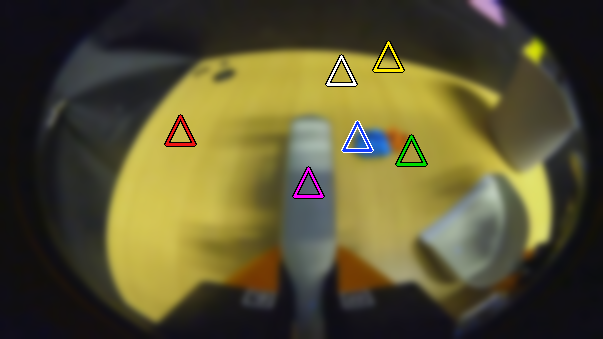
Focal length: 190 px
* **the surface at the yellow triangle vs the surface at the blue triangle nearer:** surface at the blue triangle
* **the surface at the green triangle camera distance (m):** 0.222
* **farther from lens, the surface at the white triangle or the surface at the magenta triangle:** surface at the white triangle
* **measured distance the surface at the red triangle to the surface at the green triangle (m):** 0.368
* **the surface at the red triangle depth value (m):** 0.259
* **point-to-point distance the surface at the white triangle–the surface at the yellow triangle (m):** 0.188
